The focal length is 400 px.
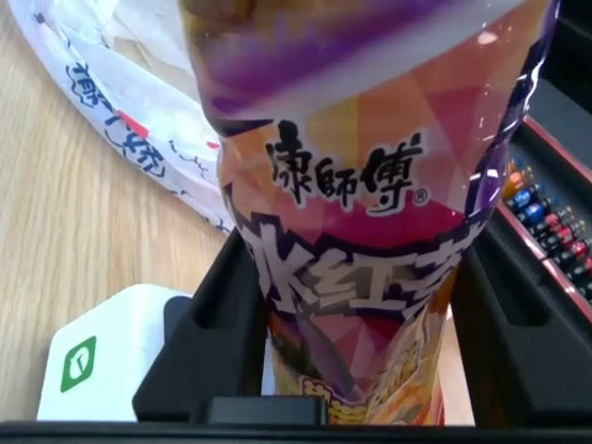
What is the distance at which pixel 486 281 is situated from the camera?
0.09 metres

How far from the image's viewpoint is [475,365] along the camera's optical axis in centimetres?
8.7

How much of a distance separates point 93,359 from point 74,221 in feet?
0.36

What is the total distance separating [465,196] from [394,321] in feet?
0.11

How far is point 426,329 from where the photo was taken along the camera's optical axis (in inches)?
3.75

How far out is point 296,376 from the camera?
0.343ft

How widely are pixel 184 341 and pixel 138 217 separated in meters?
0.22

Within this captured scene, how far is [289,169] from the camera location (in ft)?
0.22

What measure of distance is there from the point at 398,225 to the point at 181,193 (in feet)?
0.86

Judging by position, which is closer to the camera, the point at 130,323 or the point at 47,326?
the point at 130,323

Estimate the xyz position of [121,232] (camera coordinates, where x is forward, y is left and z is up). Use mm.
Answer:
(258, 107, -7)

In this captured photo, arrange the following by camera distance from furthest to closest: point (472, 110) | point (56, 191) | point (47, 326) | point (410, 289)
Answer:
point (56, 191) → point (47, 326) → point (410, 289) → point (472, 110)

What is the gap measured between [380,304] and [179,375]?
4.1 cm

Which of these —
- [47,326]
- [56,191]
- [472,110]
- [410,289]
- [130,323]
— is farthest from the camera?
[56,191]

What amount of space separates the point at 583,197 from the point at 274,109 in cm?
248.6

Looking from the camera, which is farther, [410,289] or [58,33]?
[58,33]

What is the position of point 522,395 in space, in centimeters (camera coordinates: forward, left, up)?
(6.5, -3.8, -2.9)

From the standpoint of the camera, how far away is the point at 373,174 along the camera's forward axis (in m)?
0.07

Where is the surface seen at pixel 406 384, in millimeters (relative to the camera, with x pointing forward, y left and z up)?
(106, -30, -43)

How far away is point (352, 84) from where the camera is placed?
0.188 ft

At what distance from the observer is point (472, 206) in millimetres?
73

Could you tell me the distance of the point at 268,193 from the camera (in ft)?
0.24

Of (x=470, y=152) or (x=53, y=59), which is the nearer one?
(x=470, y=152)
